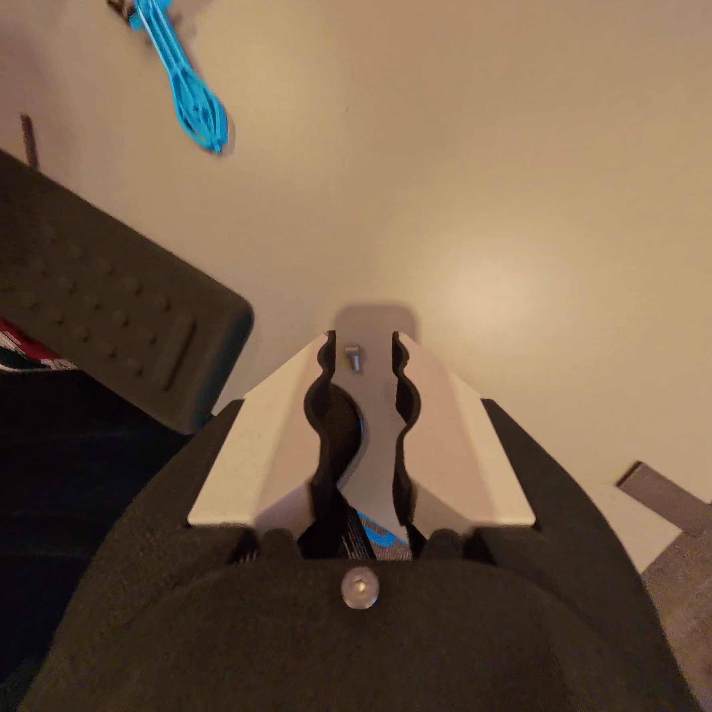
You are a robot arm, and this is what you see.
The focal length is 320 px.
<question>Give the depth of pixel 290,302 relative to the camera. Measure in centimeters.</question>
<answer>About 20.0 cm from the camera.</answer>
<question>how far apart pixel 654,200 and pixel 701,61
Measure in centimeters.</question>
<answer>Roughly 5.9 cm.</answer>
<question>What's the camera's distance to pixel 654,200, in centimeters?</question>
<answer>Somewhere near 15.3 cm.</answer>
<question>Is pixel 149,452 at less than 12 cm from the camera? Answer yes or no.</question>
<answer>no</answer>
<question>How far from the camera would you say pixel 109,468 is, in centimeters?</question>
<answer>Pixel 109,468 sits about 21.7 cm away.</answer>
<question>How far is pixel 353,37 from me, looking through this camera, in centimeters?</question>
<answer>17.6 cm, roughly.</answer>
